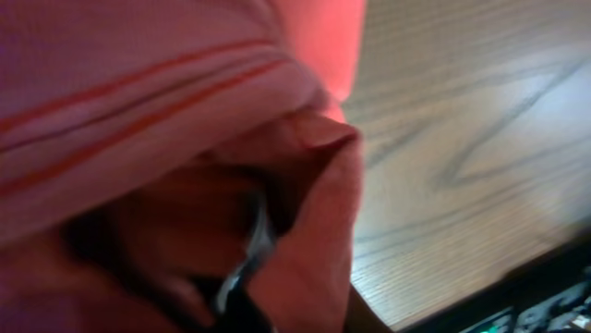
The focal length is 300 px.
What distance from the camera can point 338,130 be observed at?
105mm

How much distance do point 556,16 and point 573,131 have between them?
93 mm

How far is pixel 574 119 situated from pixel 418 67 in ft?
0.459

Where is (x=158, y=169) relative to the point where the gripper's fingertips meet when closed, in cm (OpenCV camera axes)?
(-4.7, -3.3, 0.8)

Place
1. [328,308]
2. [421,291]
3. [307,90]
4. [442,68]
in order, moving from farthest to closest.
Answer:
[421,291], [442,68], [307,90], [328,308]

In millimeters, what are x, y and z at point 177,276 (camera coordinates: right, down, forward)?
(-48, 44, 120)

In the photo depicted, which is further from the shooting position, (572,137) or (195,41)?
(572,137)

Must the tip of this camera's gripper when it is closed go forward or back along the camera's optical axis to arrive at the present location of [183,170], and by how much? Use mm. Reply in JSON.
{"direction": "forward", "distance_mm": 18}

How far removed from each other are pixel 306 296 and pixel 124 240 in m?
0.084

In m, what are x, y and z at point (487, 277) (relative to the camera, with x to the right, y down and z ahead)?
(0.170, 0.098, 0.266)

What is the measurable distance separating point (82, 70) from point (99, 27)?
0.014 metres

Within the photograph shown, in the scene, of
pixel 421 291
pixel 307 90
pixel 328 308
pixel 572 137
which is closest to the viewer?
pixel 328 308

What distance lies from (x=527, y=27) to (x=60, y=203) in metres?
0.217

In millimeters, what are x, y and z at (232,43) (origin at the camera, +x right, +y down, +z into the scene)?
(-22, -41, 99)

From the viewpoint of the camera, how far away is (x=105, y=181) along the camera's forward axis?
95mm

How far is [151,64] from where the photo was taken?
0.303 ft

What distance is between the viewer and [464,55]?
0.148 meters

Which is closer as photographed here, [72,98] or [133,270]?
[72,98]

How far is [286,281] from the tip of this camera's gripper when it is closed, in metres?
0.025

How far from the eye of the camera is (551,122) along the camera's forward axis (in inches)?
7.61

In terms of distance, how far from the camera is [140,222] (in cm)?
11.6

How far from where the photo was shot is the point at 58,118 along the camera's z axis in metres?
0.087

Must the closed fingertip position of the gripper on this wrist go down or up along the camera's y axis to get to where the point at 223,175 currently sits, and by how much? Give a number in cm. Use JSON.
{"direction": "up", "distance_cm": 3.1}

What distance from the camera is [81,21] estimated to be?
8.7cm

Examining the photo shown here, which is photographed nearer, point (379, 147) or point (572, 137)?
point (379, 147)

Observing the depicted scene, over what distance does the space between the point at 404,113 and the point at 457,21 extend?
4.7 cm

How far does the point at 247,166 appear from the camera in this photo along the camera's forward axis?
112mm
